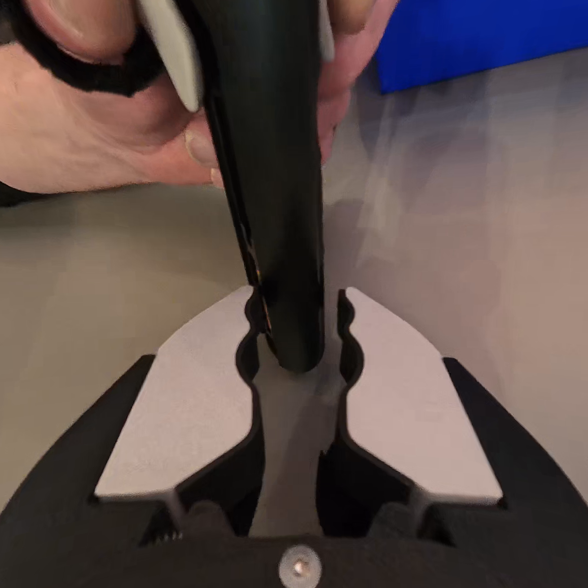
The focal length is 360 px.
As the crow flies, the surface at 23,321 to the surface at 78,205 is 87 mm.
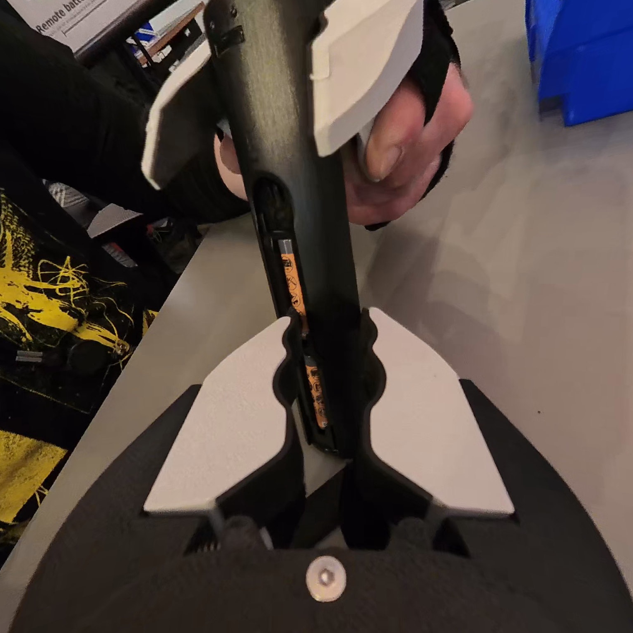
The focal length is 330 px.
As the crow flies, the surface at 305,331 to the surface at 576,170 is 213 mm.
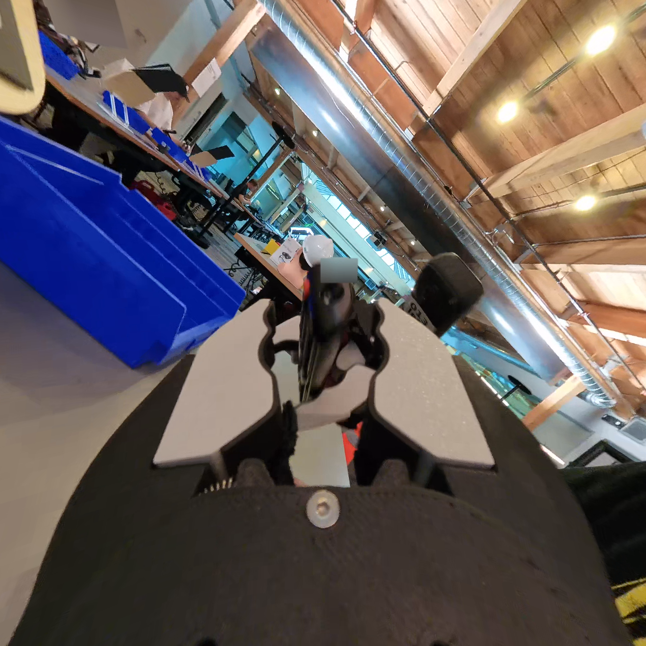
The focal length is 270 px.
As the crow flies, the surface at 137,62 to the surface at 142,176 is 2867 mm.
